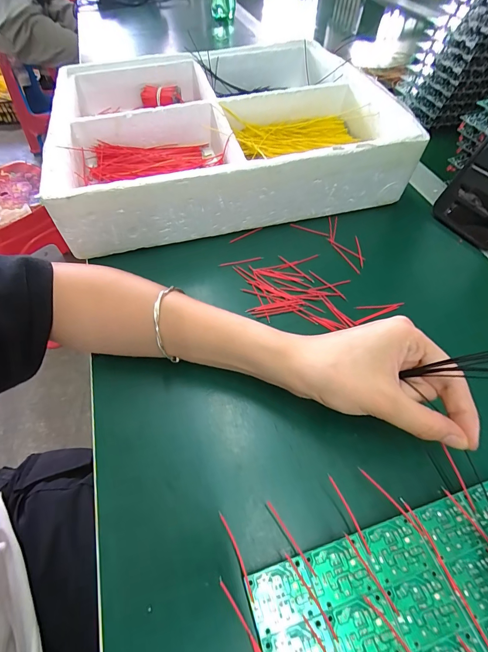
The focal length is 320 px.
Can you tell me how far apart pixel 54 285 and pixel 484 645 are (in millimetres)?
323

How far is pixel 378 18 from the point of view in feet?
3.503

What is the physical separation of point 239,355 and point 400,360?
0.101 metres

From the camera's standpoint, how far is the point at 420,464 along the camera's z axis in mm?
236

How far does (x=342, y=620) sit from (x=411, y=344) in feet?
0.504

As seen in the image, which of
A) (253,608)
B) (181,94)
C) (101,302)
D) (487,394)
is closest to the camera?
(253,608)

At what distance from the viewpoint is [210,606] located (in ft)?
0.626

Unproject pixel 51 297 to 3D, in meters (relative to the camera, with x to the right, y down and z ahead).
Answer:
(-0.143, -0.021, 0.229)

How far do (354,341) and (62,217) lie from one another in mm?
273

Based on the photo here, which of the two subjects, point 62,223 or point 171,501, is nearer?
point 171,501

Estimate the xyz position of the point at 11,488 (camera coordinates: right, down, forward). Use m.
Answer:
(-0.243, 0.168, 0.328)

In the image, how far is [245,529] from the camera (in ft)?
0.696

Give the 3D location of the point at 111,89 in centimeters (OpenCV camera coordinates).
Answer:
(-19.8, -35.1, 45.1)

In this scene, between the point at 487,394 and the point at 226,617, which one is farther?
the point at 487,394

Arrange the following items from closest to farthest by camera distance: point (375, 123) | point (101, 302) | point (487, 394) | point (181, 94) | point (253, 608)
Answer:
point (253, 608) → point (101, 302) → point (487, 394) → point (375, 123) → point (181, 94)

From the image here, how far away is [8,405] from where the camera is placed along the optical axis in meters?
1.032

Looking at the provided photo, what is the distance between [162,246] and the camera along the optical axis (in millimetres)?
348

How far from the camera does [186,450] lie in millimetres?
234

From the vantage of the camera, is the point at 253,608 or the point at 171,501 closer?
the point at 253,608

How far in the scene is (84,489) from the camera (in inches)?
12.58

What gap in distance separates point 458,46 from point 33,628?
0.784 m

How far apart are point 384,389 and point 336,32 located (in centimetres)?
146.0

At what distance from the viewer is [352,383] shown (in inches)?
7.98
